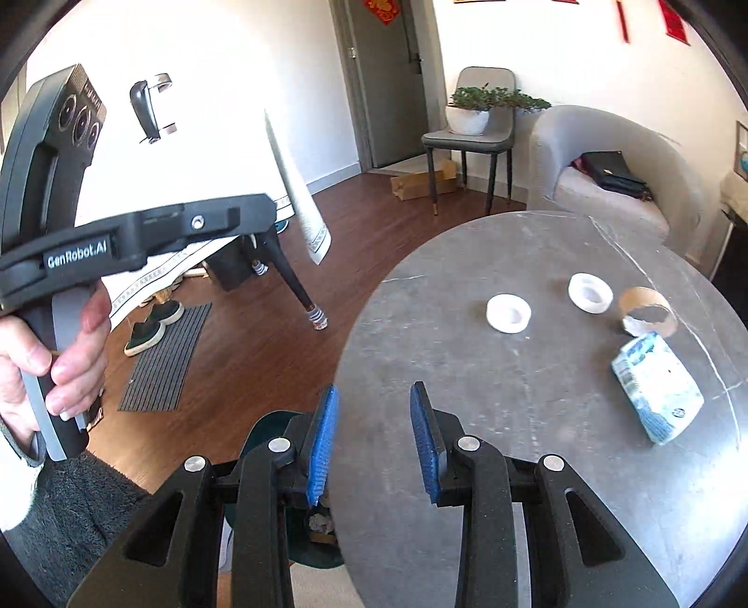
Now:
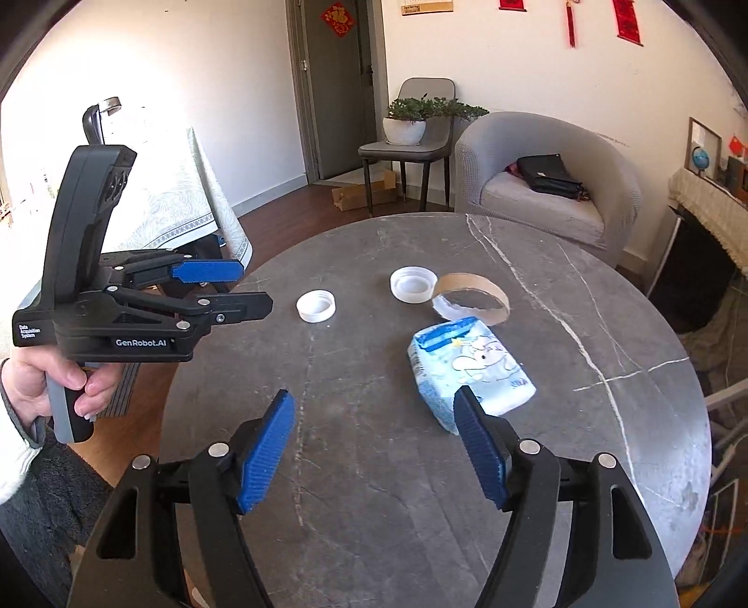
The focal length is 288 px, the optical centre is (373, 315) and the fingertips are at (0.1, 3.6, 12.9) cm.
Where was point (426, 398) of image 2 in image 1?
[640, 413]
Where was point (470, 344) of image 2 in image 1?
[658, 359]
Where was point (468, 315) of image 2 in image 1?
[649, 330]
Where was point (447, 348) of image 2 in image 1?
[644, 362]
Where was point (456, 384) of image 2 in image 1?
[660, 398]
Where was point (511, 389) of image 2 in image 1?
[694, 401]
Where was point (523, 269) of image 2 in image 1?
[656, 280]
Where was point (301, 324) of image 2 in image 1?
[494, 334]
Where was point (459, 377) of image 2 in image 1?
[660, 391]
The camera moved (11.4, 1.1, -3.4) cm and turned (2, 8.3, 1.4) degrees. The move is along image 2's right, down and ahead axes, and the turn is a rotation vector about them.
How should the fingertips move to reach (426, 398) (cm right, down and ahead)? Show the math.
Same point in image 1: (640, 413)
Lens distortion: too large to triangulate
Depth ≈ 15.9 cm
Right of the camera ≈ 3.0 cm
Down from the camera ≈ 4.8 cm
From the fingertips = (right, down, depth) - fingertips = (3.0, 4.8, 15.9) - (0.1, 3.6, 12.9) = (2.9, 1.2, 3.0) cm
Is that point where the fingertips would close? no
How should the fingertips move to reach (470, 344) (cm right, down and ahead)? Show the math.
Same point in image 1: (658, 359)
Lens distortion: too large to triangulate
Depth ≈ 18.1 cm
Right of the camera ≈ 6.4 cm
Down from the camera ≈ 1.9 cm
From the fingertips = (right, down, depth) - fingertips = (6.4, 1.9, 18.1) - (0.1, 3.6, 12.9) = (6.3, -1.7, 5.2) cm
Is that point where the fingertips would close? no
